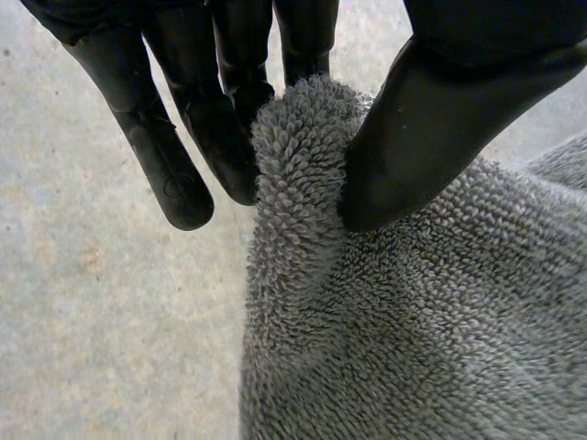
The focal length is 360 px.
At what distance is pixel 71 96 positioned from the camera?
1.844ft

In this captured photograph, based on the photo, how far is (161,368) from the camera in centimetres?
57.0

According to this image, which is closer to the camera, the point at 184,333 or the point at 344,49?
the point at 184,333

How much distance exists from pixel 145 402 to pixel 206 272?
0.722 ft

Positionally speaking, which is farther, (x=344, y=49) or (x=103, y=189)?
(x=344, y=49)

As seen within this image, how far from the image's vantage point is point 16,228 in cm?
51.8

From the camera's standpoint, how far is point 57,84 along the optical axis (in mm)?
557

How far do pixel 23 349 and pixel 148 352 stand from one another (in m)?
0.166

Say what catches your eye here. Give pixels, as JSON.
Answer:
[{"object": "towel", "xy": [413, 331]}]

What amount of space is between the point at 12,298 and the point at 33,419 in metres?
0.173

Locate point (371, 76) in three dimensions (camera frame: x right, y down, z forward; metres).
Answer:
(0.168, -0.322, 0.787)

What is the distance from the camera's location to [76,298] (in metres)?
0.537

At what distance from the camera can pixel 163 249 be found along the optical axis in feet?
1.936

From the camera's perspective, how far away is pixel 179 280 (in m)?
0.594

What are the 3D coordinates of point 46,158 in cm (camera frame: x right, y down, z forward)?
(-37.6, -9.9, 54.1)

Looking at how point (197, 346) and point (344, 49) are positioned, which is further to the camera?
point (344, 49)

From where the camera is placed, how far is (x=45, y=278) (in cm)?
52.5

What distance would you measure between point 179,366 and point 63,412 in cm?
16.6
